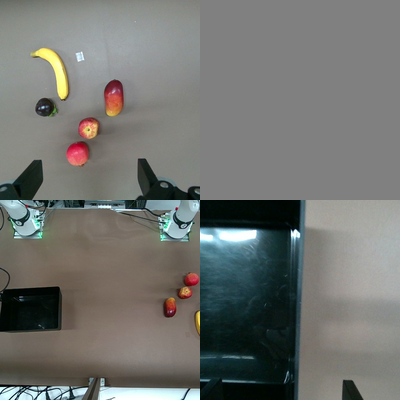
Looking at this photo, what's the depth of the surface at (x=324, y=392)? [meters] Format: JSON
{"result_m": 0.301}
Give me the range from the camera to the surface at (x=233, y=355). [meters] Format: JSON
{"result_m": 0.287}
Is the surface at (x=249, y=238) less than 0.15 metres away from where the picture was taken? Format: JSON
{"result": false}
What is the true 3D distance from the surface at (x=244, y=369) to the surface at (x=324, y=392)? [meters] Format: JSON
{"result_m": 0.125}
